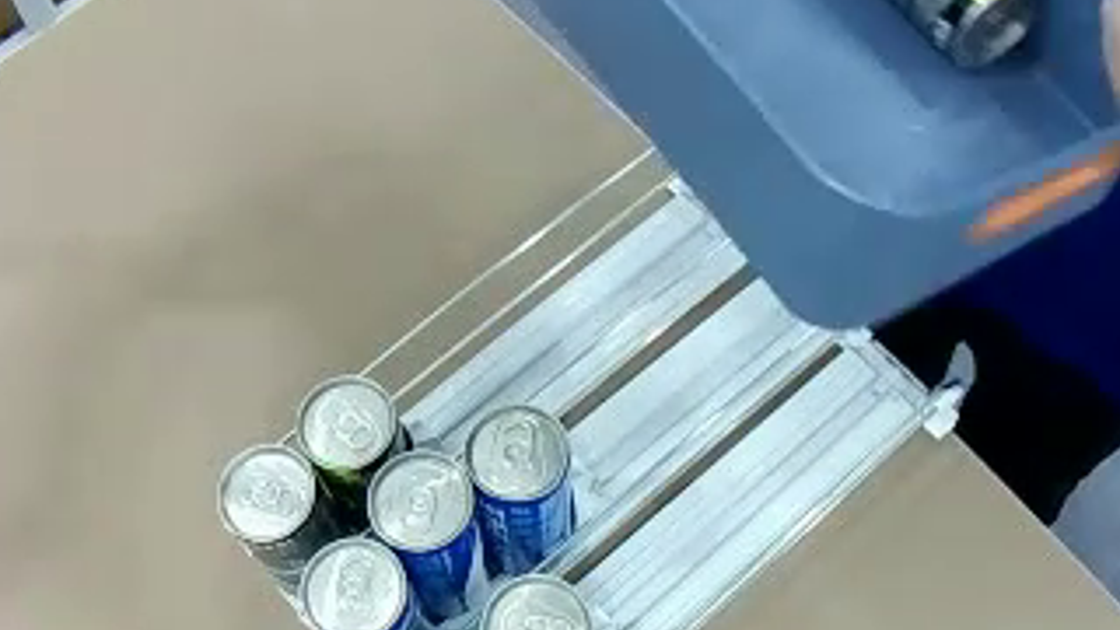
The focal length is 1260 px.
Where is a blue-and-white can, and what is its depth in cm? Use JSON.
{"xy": [523, 456], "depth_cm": 61.1}
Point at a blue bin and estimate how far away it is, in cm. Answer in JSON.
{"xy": [848, 96], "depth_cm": 53.7}
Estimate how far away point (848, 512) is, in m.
0.755
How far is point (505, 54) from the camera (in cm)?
86.5
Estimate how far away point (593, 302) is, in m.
0.791
